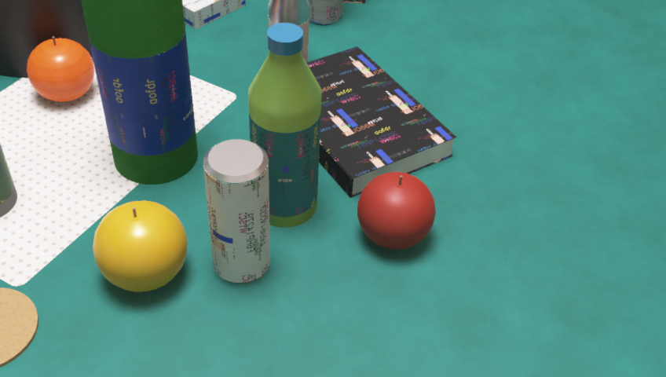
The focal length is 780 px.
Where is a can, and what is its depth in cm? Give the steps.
Pixel: (238, 210)
Edges: (208, 212), (269, 210)
Size in pixels = √((269 - 208)² + (212 - 210)²) = 61 px
Real size ≈ 5.1 cm
Distance from the camera = focal length · real size / size in pixels = 780 · 5.1 / 61 = 65.2 cm
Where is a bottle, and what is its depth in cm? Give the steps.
Pixel: (287, 126)
Edges: (250, 125), (320, 125)
Size in pixels = 320 - 250 = 70 px
Real size ≈ 6.2 cm
Distance from the camera = focal length · real size / size in pixels = 780 · 6.2 / 70 = 69.1 cm
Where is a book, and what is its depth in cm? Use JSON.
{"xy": [372, 122], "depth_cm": 84.4}
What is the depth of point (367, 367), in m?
0.65
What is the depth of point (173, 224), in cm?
67.6
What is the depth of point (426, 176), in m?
0.83
